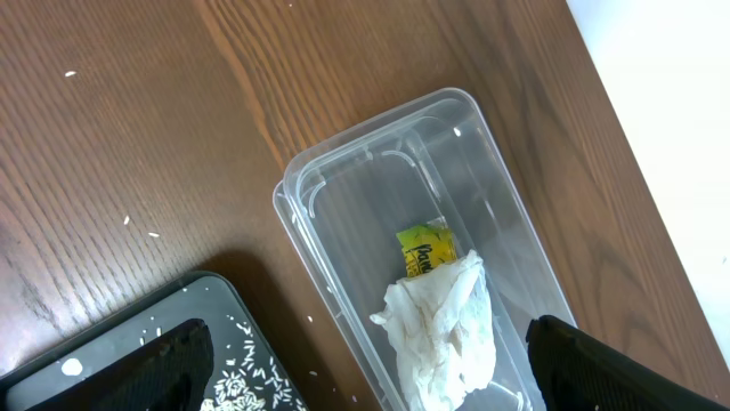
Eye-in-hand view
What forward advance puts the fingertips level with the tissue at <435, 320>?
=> ~15.6 centimetres
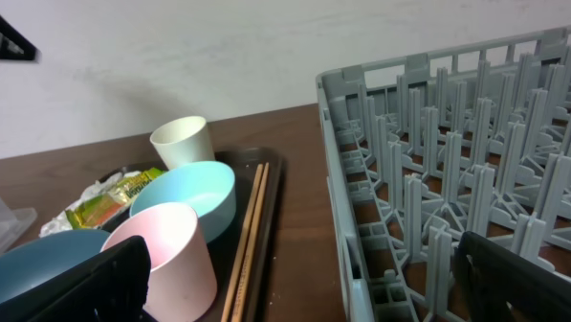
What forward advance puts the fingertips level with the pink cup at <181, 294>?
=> ~9.0 centimetres
